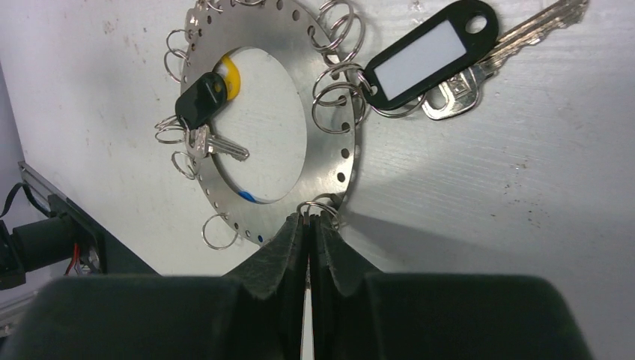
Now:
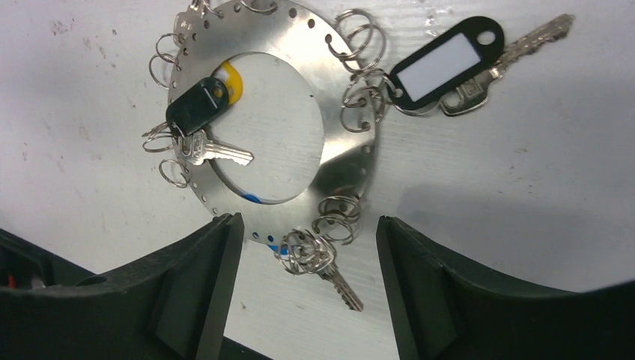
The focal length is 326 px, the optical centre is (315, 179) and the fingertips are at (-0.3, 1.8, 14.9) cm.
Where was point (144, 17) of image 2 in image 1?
[165, 15]
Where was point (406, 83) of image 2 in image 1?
[383, 80]
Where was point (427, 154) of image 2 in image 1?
[410, 163]
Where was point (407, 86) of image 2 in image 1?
[383, 83]
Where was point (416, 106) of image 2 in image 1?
[391, 106]
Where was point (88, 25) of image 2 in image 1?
[127, 24]
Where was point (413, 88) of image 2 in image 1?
[390, 85]
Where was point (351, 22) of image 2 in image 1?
[335, 12]
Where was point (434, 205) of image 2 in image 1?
[418, 221]
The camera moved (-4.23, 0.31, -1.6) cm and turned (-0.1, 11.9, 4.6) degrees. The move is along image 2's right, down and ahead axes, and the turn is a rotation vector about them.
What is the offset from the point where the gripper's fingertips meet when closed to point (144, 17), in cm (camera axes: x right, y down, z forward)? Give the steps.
Same point in image 1: (165, 15)
Lens distortion: small
With the camera's turn undone = (165, 15) rotated by (0.1, -11.9, -4.6) degrees = (57, 9)
Disparity in x = 57 - 144 = -87 px
Pixels from centre = 57 - 315 = -258 px
Depth = (focal length × move right - pixels from centre × move ahead) / disparity = (326 × (-4.23) - (-258) × (-1.6)) / (-87) = (-1378.98 - 412.8) / (-87) = -1791.78 / (-87) = 20.6 cm
Right of the camera ≈ -11.0 cm
Down from the camera ≈ -10.4 cm
Offset = (right, down, depth) - fingertips = (-11.0, -10.4, 20.6) - (-0.3, 1.8, 14.9) = (-10.7, -12.2, 5.7) cm
Is that point where the fingertips would close? no
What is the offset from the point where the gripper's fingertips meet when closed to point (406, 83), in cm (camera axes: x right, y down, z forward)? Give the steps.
Same point in image 1: (383, 80)
Lens distortion: small
With the camera's turn undone = (383, 80) rotated by (0.1, -11.9, -4.6) degrees = (306, 79)
Disparity in x = 306 - 406 = -100 px
Pixels from centre = 306 - 315 = -9 px
Depth = (focal length × move right - pixels from centre × move ahead) / disparity = (326 × (-4.23) - (-9) × (-1.6)) / (-100) = (-1378.98 - 14.4) / (-100) = -1393.38 / (-100) = 13.9 cm
Right of the camera = (x - centre x) × depth / focal length = (406 - 315) × 13.9 / 326 = 3.9 cm
Down from the camera = (y - centre y) × depth / focal length = (83 - 179) × 13.9 / 326 = -4.1 cm
Offset = (right, down, depth) - fingertips = (3.9, -4.1, 13.9) - (-0.3, 1.8, 14.9) = (4.2, -5.9, -1.0) cm
Is that point where the fingertips would close? no
